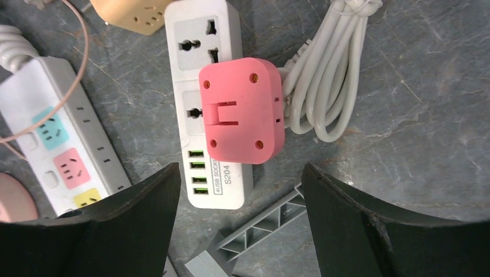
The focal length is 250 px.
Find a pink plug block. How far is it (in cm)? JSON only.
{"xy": [240, 82], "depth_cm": 15.0}
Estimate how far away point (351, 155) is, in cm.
19.5
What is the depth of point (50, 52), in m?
0.250
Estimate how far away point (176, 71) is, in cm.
18.6
